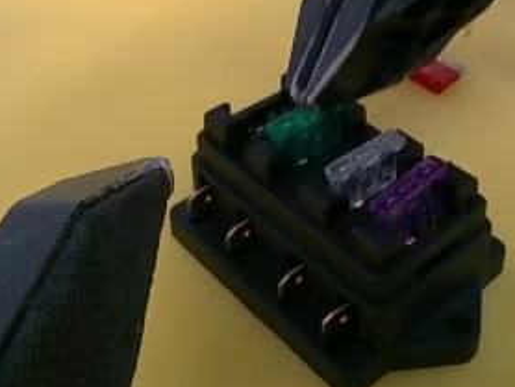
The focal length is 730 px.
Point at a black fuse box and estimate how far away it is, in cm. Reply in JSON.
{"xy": [362, 300], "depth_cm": 14.3}
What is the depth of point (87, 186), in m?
0.084
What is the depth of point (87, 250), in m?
0.074
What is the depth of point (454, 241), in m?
0.150
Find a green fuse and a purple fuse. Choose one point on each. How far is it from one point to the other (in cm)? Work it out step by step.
Green fuse: at (304, 134), depth ≈ 15.6 cm
Purple fuse: at (412, 204), depth ≈ 14.5 cm
Difference across the image ≈ 2.6 cm
Depth difference = 15.6 - 14.5 = 1.1 cm
Total distance = √(difference across the image² + depth difference²) = √(2.6² + 1.1²) = 2.8 cm
